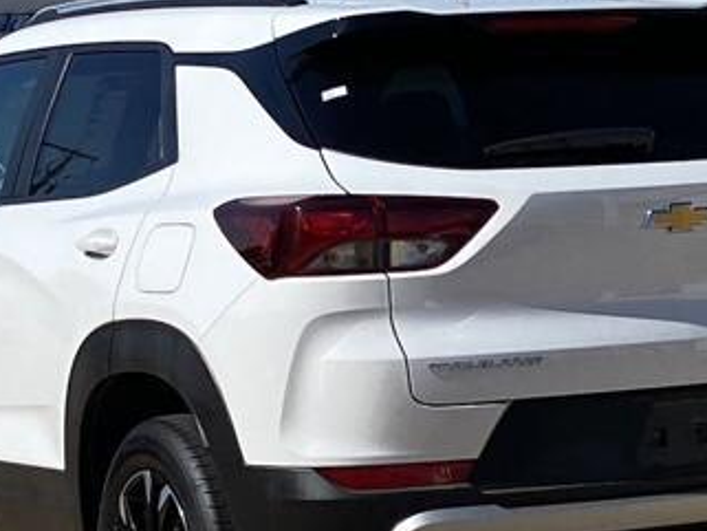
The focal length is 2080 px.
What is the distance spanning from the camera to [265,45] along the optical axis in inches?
206

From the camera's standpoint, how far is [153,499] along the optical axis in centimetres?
535

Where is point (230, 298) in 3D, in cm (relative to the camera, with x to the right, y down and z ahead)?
(-29, 8, 492)

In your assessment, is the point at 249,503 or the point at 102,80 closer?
the point at 249,503

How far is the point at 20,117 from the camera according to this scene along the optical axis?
631cm

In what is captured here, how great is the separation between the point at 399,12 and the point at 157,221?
81 centimetres

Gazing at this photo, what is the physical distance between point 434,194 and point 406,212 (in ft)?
0.28

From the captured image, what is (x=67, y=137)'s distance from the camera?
6.00 meters

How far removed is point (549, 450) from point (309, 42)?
3.89 ft

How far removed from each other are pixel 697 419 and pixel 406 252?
0.84 meters

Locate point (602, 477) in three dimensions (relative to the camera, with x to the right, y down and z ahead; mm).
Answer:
(584, 496, 4865)

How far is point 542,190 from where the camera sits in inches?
193

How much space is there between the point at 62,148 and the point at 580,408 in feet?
6.21

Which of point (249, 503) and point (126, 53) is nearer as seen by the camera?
point (249, 503)

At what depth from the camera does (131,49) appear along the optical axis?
19.0 feet

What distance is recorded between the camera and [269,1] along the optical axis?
546 cm

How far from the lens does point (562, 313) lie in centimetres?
488

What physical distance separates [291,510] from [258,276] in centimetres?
55

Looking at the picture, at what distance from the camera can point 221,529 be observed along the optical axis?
199 inches

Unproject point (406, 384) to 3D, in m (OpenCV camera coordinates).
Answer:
(0.12, 0.27, 4.72)
